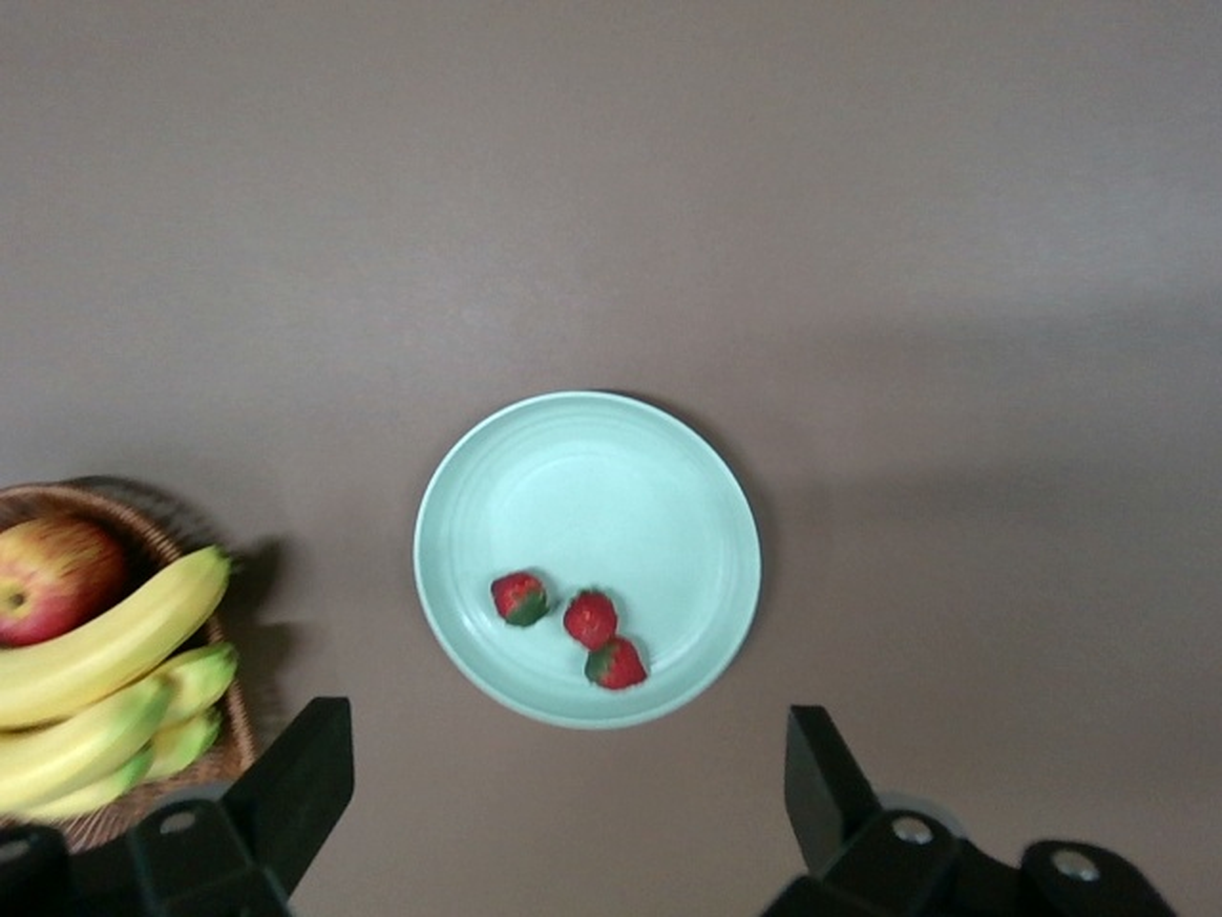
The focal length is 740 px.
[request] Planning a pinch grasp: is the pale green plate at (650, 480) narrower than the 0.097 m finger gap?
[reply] no
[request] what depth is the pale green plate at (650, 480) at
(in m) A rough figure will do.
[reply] 0.43 m
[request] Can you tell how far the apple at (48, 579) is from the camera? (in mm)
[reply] 408 mm
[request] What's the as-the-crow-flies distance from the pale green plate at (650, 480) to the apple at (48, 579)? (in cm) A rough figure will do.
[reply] 34 cm
